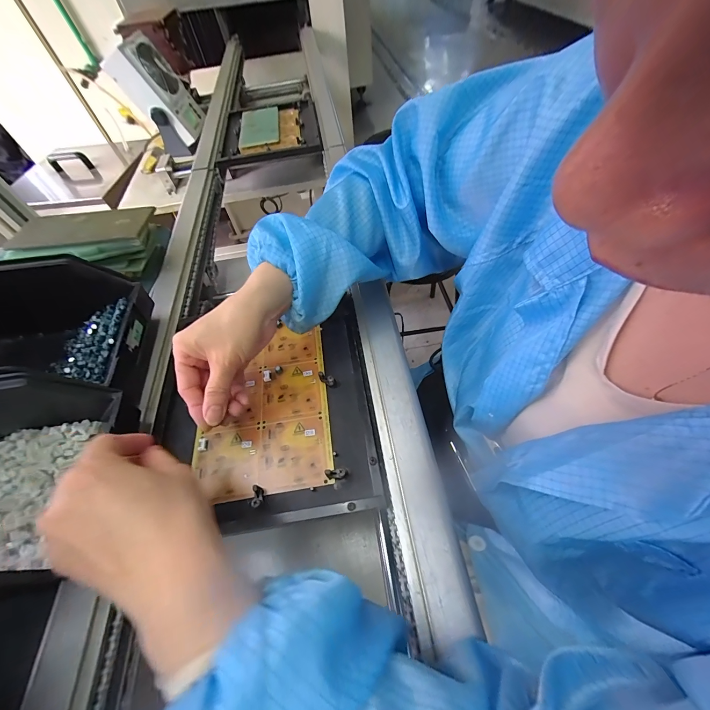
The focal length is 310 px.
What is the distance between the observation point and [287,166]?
0.84 m

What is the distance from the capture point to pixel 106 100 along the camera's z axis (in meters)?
1.19

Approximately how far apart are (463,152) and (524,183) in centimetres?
7.4

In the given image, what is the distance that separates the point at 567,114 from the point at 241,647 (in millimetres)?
336

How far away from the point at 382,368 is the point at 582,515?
0.21 meters

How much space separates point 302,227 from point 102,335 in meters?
0.27

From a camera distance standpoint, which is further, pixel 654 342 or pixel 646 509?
pixel 654 342

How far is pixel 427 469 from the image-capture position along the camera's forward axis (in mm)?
288

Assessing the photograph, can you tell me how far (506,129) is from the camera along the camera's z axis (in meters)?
0.23

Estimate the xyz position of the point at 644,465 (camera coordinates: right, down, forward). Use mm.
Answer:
(145, 55, 155)

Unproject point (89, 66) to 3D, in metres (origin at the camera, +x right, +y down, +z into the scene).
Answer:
(-0.865, -0.939, 1.012)

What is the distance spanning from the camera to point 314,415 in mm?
335

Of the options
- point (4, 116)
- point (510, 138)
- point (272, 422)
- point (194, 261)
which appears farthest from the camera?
point (4, 116)

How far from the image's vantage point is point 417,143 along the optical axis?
0.28 m

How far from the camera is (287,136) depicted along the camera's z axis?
2.390 ft

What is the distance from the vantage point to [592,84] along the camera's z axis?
7.26 inches

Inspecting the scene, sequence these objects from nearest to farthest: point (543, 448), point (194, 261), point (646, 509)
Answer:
point (646, 509) < point (543, 448) < point (194, 261)

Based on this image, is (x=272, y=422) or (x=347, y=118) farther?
(x=347, y=118)

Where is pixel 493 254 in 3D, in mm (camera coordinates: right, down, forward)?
(119, -86, 266)

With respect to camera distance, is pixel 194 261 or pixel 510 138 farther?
pixel 194 261

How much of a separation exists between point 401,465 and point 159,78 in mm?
1175

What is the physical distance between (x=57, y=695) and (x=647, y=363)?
45.5 cm

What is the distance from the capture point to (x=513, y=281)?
0.28 metres
